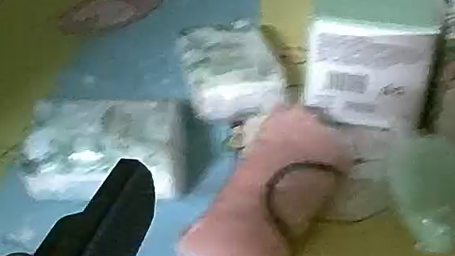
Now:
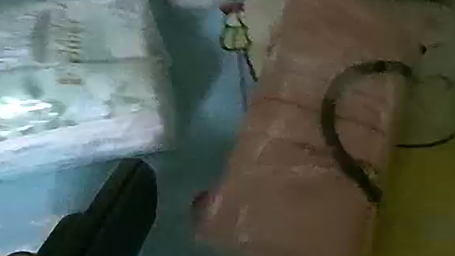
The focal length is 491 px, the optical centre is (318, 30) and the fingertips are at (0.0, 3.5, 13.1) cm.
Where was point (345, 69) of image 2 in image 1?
[288, 165]
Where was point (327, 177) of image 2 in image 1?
[259, 224]
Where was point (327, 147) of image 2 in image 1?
[264, 209]
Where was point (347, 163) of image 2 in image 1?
[274, 218]
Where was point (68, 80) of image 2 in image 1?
[120, 146]
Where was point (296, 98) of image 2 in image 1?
[253, 178]
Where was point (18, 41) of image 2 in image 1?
[93, 120]
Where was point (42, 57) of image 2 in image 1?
[106, 131]
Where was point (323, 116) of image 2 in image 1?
[266, 191]
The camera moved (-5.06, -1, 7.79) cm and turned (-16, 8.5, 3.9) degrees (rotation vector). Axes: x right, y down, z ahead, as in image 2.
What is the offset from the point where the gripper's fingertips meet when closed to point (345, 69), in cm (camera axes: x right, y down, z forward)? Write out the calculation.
Same point in image 1: (288, 165)
Lens distortion: small
Corrected for the turn = (288, 165) rotated by (16, -8.5, -3.9) degrees = (220, 30)
Shift in x = 220 - 345 = -125 px
Pixels from centre = 220 - 318 = -98 px
Depth = (focal length * move right - pixels from centre * move ahead) / shift = (491 * (-5.06) - (-98) * 7.79) / (-125) = (-2484.46 - (-763.42)) / (-125) = -1721.04 / (-125) = 13.8 cm
Right of the camera = (x - centre x) * depth / focal length = (345 - 318) * 13.8 / 491 = 0.8 cm
Down from the camera = (y - centre y) * depth / focal length = (69 - 30) * 13.8 / 491 = 1.1 cm
From the fingertips = (right, down, depth) - fingertips = (0.8, 1.1, 13.8) - (0.0, 3.5, 13.1) = (0.8, -2.4, 0.7) cm
Would the fingertips close on that exact spot? no
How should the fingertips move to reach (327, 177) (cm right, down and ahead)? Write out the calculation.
Same point in image 1: (259, 224)
Lens distortion: significant, but it mostly cancels in the depth
Corrected for the turn = (259, 224) rotated by (16, -8.5, -3.9) degrees = (198, 86)
Shift in x = 198 - 327 = -129 px
Pixels from centre = 198 - 318 = -120 px
Depth = (focal length * move right - pixels from centre * move ahead) / shift = (491 * (-5.06) - (-120) * 7.79) / (-129) = (-2484.46 - (-934.8)) / (-129) = -1549.66 / (-129) = 12.0 cm
Right of the camera = (x - centre x) * depth / focal length = (327 - 318) * 12.0 / 491 = 0.2 cm
Down from the camera = (y - centre y) * depth / focal length = (177 - 30) * 12.0 / 491 = 3.6 cm
From the fingertips = (right, down, depth) - fingertips = (0.2, 3.6, 12.0) - (0.0, 3.5, 13.1) = (0.2, 0.1, -1.1) cm
Would the fingertips close on that exact spot? yes
